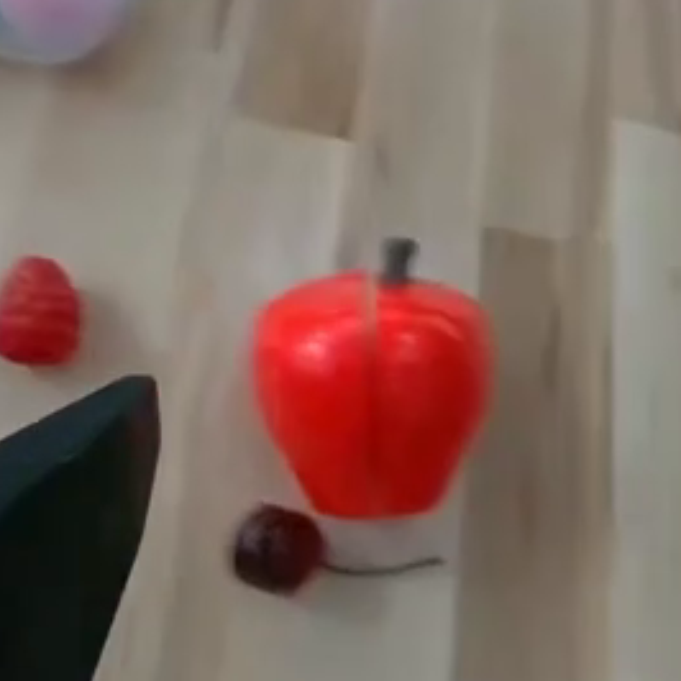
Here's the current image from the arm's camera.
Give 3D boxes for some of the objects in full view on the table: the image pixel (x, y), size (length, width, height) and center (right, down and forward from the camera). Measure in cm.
red toy apple: [372, 390], [5.7, 5.2, 4.8], [0.7, 1.4, 20.4] cm

